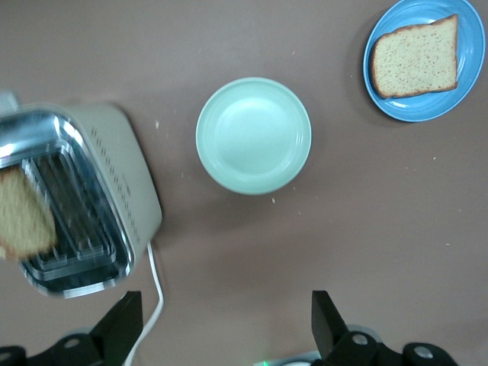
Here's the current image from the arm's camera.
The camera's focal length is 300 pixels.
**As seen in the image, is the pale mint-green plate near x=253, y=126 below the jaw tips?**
No.

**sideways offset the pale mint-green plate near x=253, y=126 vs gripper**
Something like 2.1 centimetres right.

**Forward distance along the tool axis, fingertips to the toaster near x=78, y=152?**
19.8 centimetres in the pointing direction.

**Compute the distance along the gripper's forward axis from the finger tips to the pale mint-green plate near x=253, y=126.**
About 37.2 centimetres, forward only.

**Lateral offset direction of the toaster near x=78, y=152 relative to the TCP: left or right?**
The toaster near x=78, y=152? left.

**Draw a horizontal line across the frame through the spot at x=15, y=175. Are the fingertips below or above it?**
The fingertips appear below the spot at x=15, y=175 in the frame.

